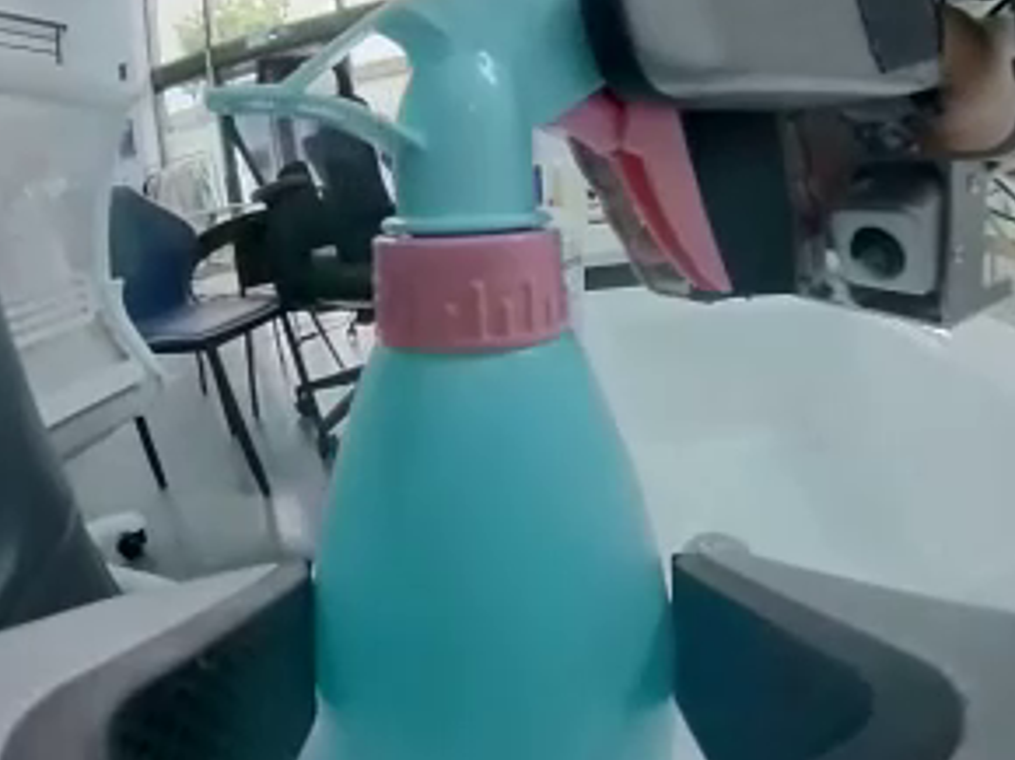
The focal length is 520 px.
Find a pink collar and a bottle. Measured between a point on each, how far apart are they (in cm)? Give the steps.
Pink collar: pixel (470, 295), depth ≈ 9.1 cm
Bottle: pixel (477, 513), depth ≈ 8.6 cm
Gap across the image ≈ 3.7 cm
Depth gap = 9.1 − 8.6 = 0.5 cm
Distance = √(gap across the image² + depth gap²) = √(3.7² + 0.5²) = 3.7 cm
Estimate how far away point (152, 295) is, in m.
1.303
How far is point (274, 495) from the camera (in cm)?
123.6
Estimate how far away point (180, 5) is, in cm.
467.3
